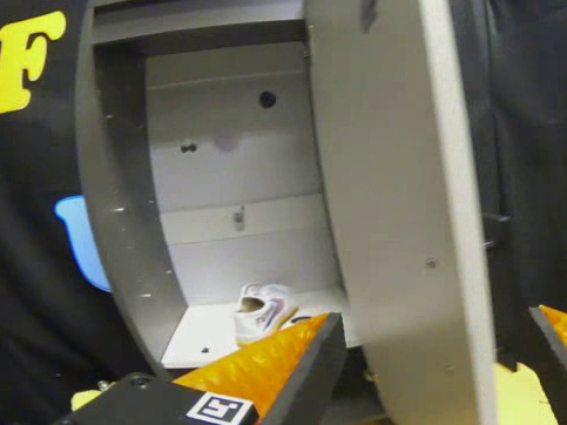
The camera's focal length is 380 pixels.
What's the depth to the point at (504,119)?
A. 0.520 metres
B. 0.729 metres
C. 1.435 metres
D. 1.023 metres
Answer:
D
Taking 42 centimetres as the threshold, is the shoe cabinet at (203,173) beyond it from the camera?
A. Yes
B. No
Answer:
A
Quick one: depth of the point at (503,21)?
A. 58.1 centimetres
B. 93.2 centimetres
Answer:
B
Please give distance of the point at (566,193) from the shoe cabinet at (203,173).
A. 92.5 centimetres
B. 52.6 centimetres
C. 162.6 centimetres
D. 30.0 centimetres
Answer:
A
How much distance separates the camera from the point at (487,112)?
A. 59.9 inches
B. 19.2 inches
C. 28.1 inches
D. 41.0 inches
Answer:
D
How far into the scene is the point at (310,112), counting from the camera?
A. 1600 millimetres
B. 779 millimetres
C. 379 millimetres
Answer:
B
